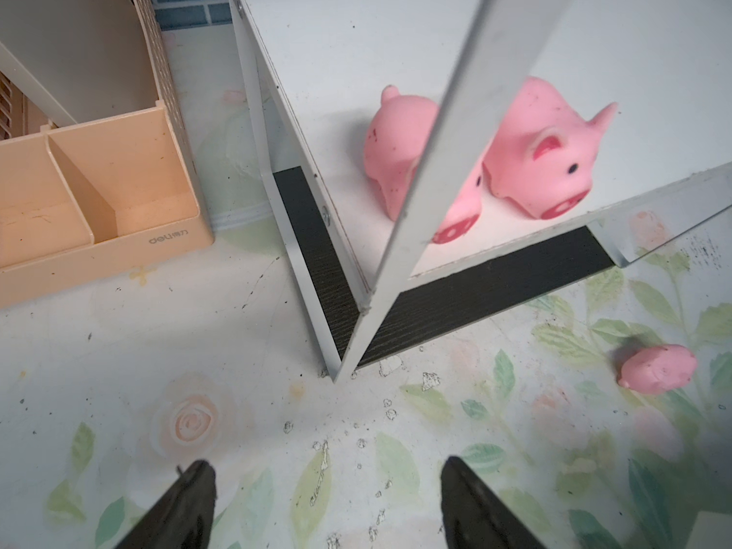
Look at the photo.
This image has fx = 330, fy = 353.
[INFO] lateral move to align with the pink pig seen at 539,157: right: 7 cm
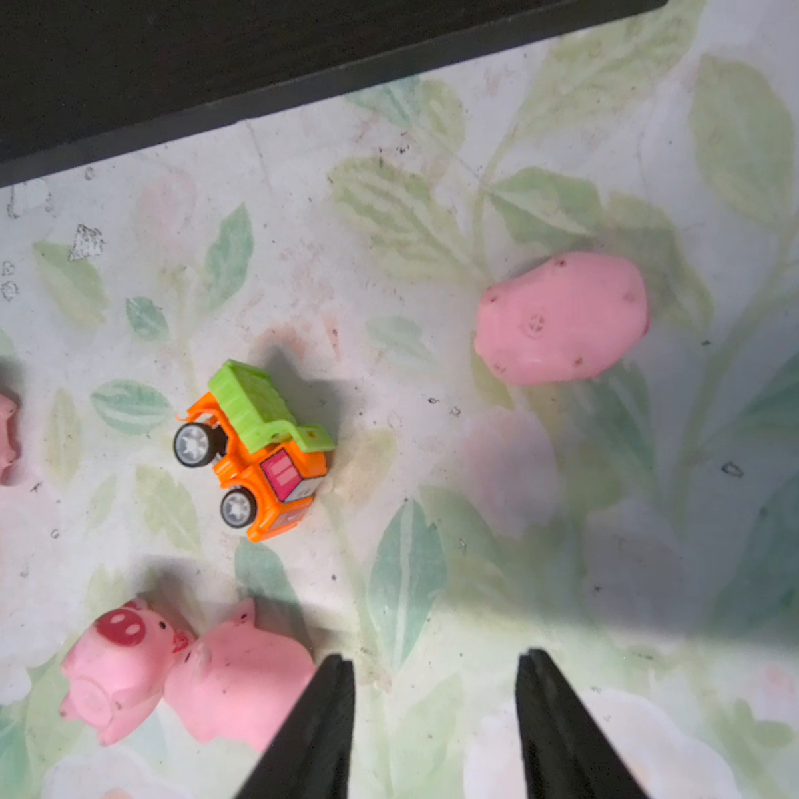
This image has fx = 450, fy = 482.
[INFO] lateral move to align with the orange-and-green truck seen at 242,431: left: 6 cm
